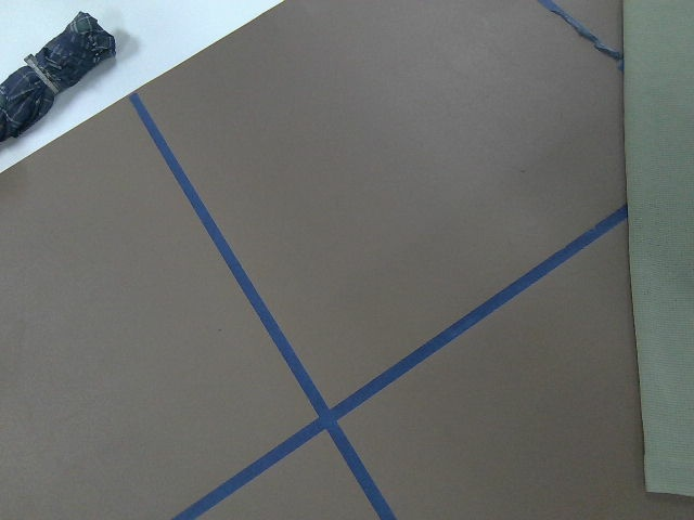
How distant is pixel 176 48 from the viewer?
68.8 cm

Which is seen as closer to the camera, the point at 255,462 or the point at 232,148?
the point at 255,462

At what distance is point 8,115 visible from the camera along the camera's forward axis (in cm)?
64.1

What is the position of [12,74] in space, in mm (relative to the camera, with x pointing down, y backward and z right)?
(-245, -649, -434)

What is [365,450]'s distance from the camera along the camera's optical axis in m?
0.382

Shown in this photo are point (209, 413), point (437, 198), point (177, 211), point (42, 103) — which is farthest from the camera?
point (42, 103)

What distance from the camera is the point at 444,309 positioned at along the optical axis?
1.352 ft

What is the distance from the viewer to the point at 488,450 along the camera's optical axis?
37.1 centimetres

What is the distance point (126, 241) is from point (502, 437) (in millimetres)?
369

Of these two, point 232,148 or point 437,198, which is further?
point 232,148

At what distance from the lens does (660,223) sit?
0.412 m

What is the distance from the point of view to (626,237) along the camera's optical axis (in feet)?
1.357

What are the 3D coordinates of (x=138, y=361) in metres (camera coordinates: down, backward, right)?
(0.084, -0.430, -0.178)

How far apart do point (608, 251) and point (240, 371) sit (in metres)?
0.317

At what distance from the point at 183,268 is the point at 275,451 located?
18.1 centimetres

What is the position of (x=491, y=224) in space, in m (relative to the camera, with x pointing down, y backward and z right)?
(-0.033, -0.432, 0.123)

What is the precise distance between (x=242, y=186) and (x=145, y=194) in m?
0.096

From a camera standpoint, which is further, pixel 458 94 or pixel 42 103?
pixel 42 103

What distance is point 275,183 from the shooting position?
474mm

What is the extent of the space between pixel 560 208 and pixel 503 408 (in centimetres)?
17.6

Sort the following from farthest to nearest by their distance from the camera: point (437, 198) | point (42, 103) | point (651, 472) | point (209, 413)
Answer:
1. point (42, 103)
2. point (437, 198)
3. point (209, 413)
4. point (651, 472)

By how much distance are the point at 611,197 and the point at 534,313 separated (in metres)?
0.124

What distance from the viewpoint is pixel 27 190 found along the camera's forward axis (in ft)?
1.669
